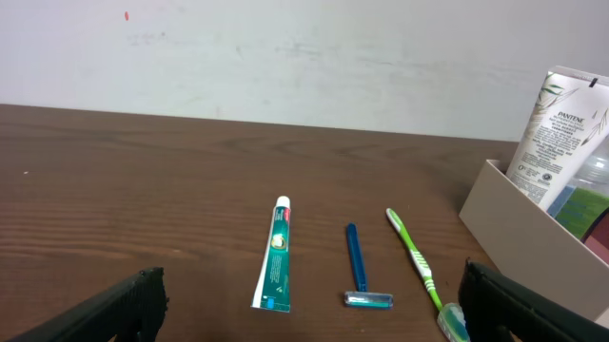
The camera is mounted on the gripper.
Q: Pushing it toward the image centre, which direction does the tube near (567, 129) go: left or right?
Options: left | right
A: left
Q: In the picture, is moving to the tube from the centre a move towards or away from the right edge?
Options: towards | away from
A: towards
